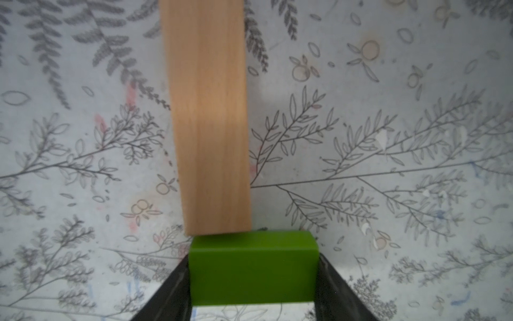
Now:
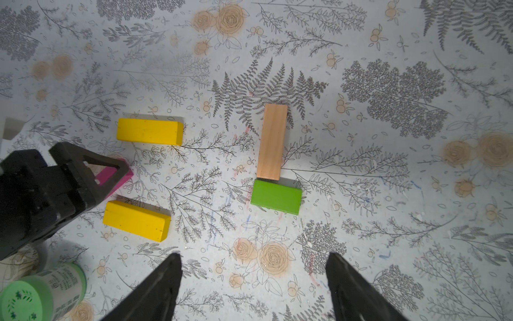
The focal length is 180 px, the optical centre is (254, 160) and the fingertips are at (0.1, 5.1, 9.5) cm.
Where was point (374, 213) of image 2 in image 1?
[450, 237]
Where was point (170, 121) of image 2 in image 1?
out of view
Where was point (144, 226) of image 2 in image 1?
out of view
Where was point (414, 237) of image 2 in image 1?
[511, 259]
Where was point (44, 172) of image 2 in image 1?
out of view
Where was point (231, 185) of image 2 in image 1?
[131, 254]
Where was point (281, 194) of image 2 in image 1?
[264, 269]
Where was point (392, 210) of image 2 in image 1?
[483, 223]
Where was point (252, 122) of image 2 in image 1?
[141, 69]
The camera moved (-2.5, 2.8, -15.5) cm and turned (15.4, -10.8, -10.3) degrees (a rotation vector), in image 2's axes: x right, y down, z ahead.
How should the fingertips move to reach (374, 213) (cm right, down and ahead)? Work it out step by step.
In image 1: (450, 237)
Lens distortion: small
Without the rotation = (450, 237) rotated by (-15.4, 10.8, 10.3) degrees = (584, 408)
Shift in x = 584 - 374 = 210 px
Pixels from centre = 584 - 254 = 330 px
Depth = (focal length * move right - pixels from centre * move ahead) / shift = (180 * (-2.5) - 330 * (-15.5)) / 210 = (-450 - (-5115)) / 210 = 4665 / 210 = 22.2 cm
Right of the camera: about 14.9 cm
Down from the camera: about 6.2 cm
Offset = (right, down, depth) - fingertips = (14.9, 6.2, 22.2) - (0.1, 5.1, 9.5) = (14.8, 1.1, 12.7) cm
Is that point where the fingertips would close? no
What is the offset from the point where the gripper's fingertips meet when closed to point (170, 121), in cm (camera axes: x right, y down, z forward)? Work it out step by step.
In image 1: out of view, so can't triangulate
Estimated depth: about 24.7 cm
Right of the camera: about -11.5 cm
Down from the camera: about -5.0 cm
Offset = (right, down, depth) - fingertips = (-11.5, -5.0, 24.7) - (0.1, 5.1, 9.5) = (-11.6, -10.1, 15.2) cm
Is that point where the fingertips would close? no
